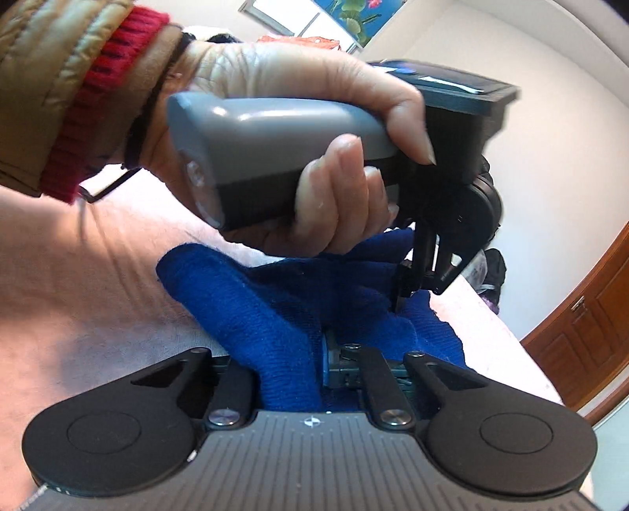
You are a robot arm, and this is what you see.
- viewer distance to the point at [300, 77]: 0.101m
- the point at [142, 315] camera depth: 0.153m
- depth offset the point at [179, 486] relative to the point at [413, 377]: -0.044m
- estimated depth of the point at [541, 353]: 1.733m
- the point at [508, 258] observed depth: 1.958m
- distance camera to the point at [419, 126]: 0.109m
